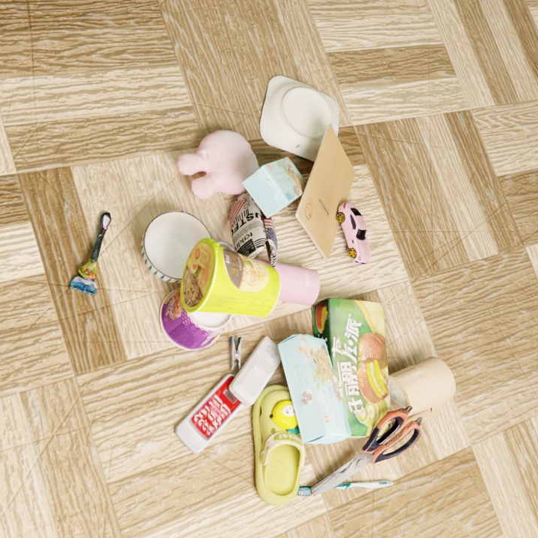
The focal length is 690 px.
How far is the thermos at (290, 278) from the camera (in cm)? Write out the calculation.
Edge pixels: (221, 245), (319, 276)
Physical size across the view ≈ 17.7 cm
Size in pixels = √((319 − 221)² + (276 − 245)²) = 103 px
Distance from the camera = focal length × physical size / size in pixels = 690 × 17.7 / 103 = 118.6 cm
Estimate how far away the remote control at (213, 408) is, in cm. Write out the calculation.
Edge pixels: (235, 376), (177, 436)
Physical size across the view ≈ 13.2 cm
Size in pixels = √((235 − 177)² + (436 − 376)²) = 83 px
Distance from the camera = focal length × physical size / size in pixels = 690 × 13.2 / 83 = 109.7 cm
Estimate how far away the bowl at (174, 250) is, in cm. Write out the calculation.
Edge pixels: (191, 214), (151, 271)
Physical size across the view ≈ 11.4 cm
Size in pixels = √((191 − 151)² + (271 − 214)²) = 70 px
Distance from the camera = focal length × physical size / size in pixels = 690 × 11.4 / 70 = 112.4 cm
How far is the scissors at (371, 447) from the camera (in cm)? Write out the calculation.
Edge pixels: (306, 495), (410, 407)
Physical size across the view ≈ 22.5 cm
Size in pixels = √((410 − 306)² + (495 − 407)²) = 136 px
Distance from the camera = focal length × physical size / size in pixels = 690 × 22.5 / 136 = 114.2 cm
